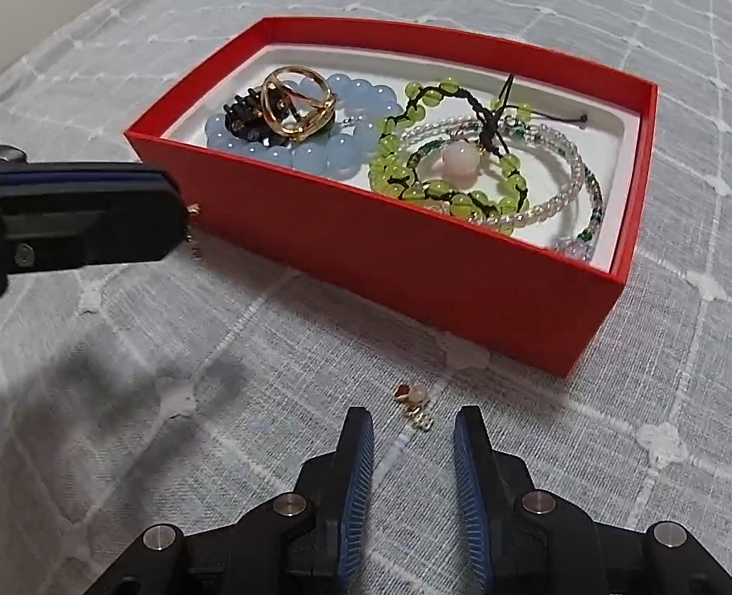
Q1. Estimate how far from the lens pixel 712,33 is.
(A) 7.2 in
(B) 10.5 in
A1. (B)

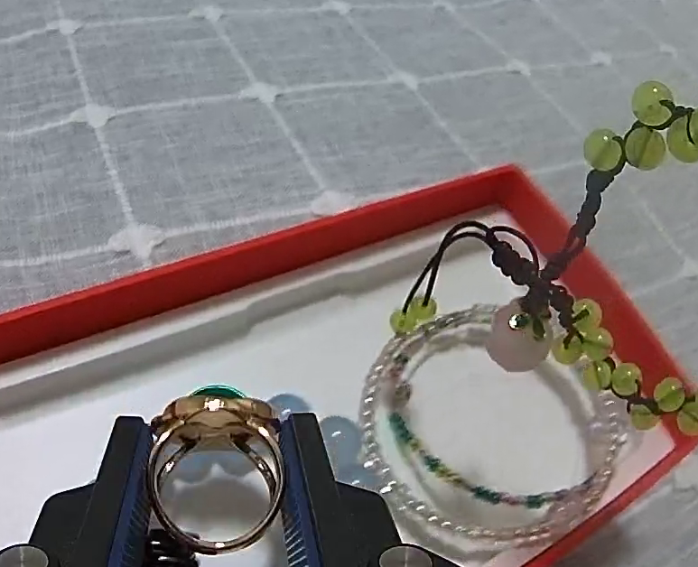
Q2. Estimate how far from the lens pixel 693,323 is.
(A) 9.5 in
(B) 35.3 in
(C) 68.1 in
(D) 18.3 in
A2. (A)

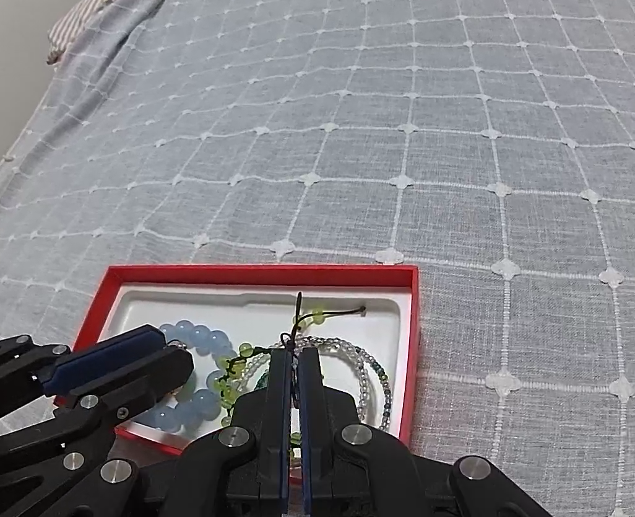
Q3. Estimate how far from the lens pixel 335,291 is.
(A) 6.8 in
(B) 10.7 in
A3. (A)

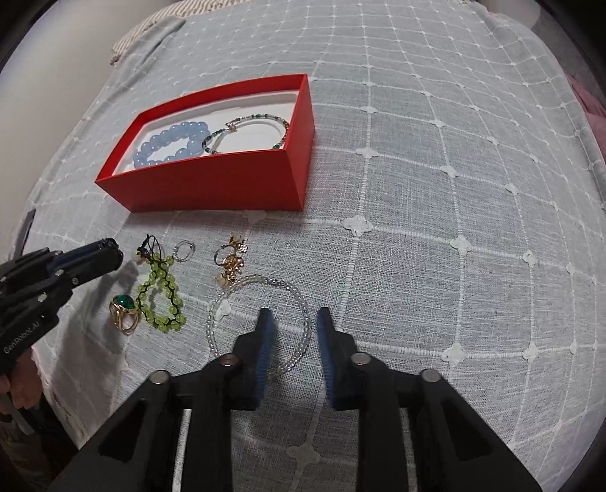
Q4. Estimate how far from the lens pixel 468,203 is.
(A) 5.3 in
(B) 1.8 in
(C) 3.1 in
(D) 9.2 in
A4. (A)

